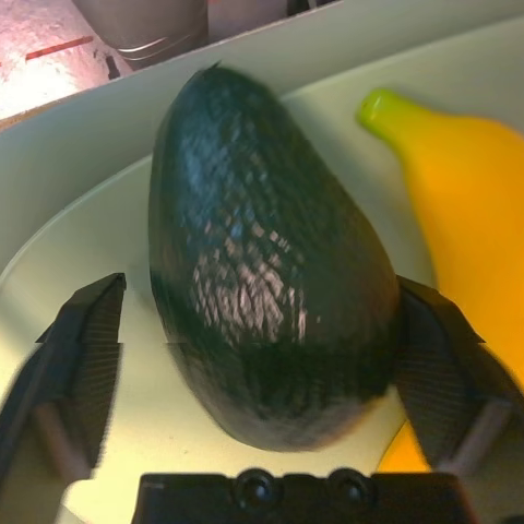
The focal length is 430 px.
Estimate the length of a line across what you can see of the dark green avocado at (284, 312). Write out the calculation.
True size ≈ 8.3 cm
Edge pixels: (156, 139), (361, 415)
Apparent size = sqrt((361 - 156)^2 + (415 - 139)^2) = 344 px
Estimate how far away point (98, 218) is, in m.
0.136
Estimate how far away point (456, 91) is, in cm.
12.5
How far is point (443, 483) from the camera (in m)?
0.064
